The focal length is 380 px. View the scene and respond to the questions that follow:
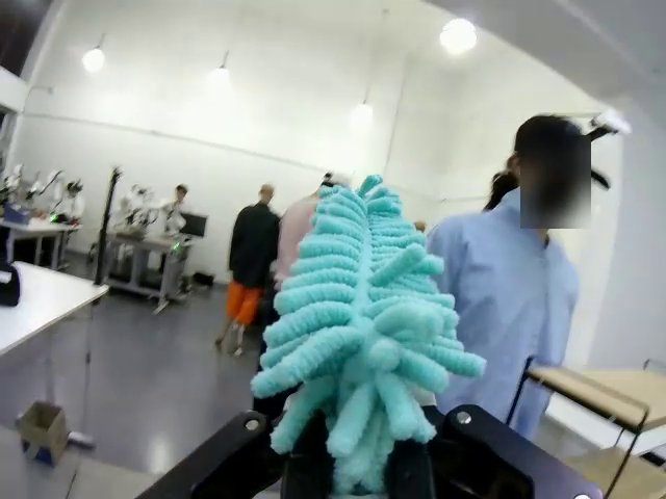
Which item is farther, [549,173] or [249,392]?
[249,392]

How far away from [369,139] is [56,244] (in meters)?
5.101

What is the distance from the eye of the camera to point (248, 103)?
580.6cm

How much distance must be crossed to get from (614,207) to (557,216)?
1510 mm

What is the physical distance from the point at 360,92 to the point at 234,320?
4.426 m

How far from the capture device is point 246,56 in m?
5.652

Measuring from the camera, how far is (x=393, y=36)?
5932mm

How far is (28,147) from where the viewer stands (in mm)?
5167

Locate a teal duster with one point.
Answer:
(359,334)

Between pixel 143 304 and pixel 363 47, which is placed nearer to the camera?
pixel 143 304

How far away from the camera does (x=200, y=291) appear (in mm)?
5722

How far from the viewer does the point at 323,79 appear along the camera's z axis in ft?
19.398

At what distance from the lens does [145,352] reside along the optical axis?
294.3 centimetres

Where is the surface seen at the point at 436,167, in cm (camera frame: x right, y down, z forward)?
(183.8, -154.9, 641.8)

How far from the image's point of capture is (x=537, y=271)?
70.9 centimetres

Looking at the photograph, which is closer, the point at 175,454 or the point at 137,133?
the point at 175,454

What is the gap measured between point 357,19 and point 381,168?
2803 millimetres

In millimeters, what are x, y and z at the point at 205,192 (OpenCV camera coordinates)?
(-2108, -1026, 5933)
